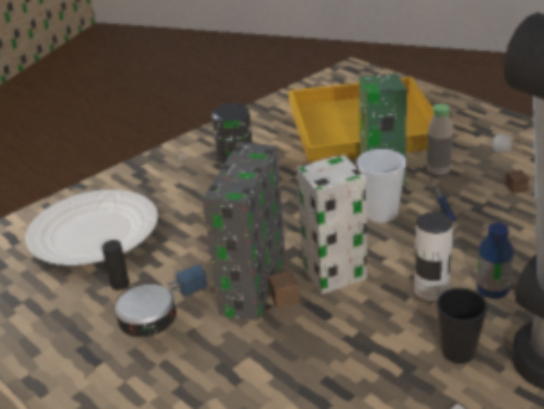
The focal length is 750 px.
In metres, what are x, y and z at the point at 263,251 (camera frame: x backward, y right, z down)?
(-1.123, -0.011, 0.068)

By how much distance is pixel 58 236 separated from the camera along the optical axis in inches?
52.95

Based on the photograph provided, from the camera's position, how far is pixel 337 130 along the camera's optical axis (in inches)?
62.85

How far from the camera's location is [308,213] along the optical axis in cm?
112.4

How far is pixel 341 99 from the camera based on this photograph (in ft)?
5.637

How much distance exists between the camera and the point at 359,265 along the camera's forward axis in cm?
116.9

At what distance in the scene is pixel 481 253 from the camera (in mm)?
1099

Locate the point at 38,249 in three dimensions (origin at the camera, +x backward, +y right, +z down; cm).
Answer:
(-129.8, -38.7, 7.3)

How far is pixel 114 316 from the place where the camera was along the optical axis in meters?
1.168

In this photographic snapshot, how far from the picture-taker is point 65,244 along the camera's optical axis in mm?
1325

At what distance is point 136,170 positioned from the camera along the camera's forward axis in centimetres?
152.4
